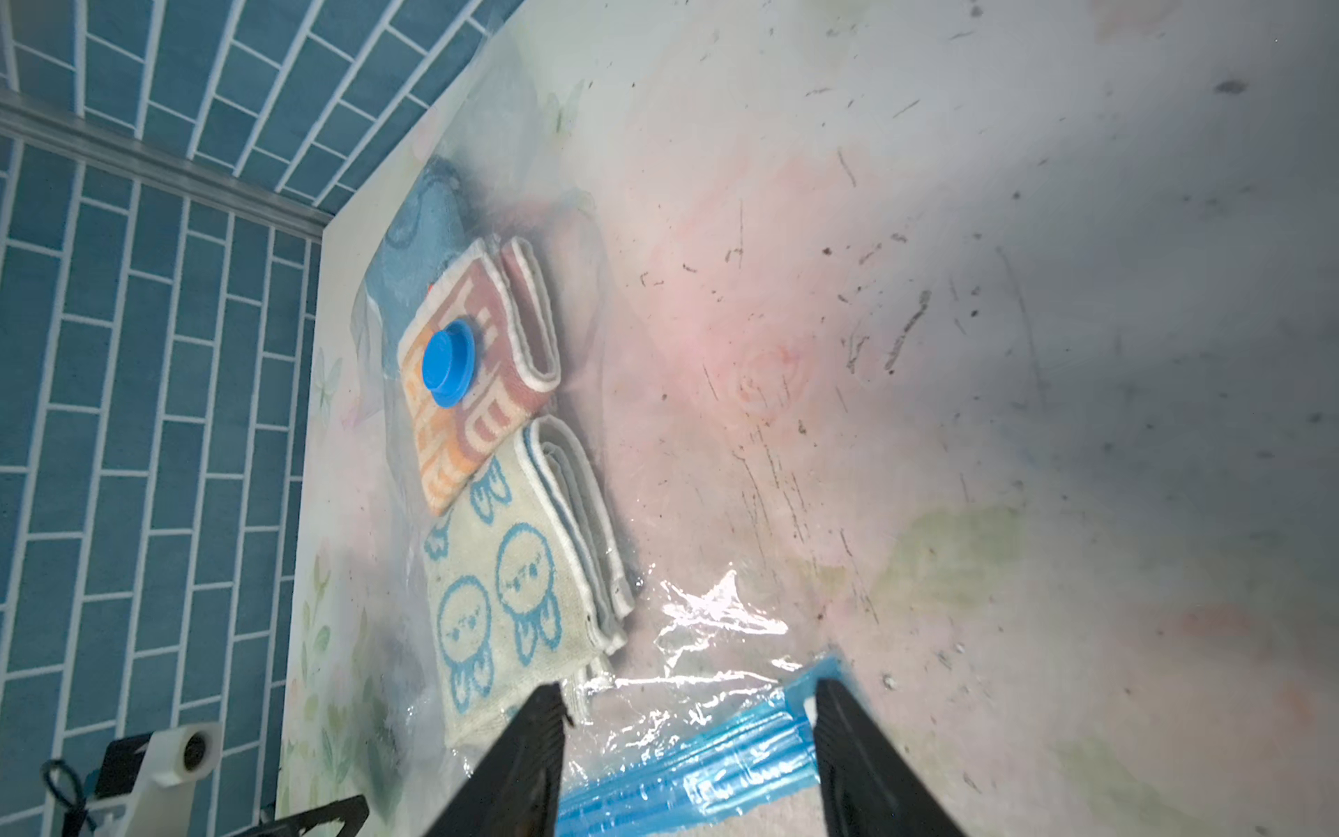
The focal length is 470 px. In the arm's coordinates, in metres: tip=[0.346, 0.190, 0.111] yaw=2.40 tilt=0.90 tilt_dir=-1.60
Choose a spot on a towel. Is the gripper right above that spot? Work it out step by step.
Towel: at (499, 298)
Going straight down, the gripper lands at: (851, 626)
Offset right in the image ~ -0.196 m
Offset up in the image ~ 0.159 m
Image right, in the arm's axes = (cos(yaw), sin(yaw)) = (cos(2.40), sin(2.40)) = (-0.737, 0.675)
Image up, in the arm's axes = (-sin(yaw), cos(yaw)) = (-0.675, -0.737)
Move = offset right * image right + offset up * image up = -0.196 * (-0.737, 0.675) + 0.159 * (-0.675, -0.737) = (0.037, -0.249) m
New position = tip + move = (0.346, 0.190) + (0.037, -0.249) = (0.383, -0.059) m
Length of the move = sqrt(0.037**2 + (-0.249)**2) = 0.252 m
Lined up (within 0.02 m)? 0.252 >= 0.02, so no
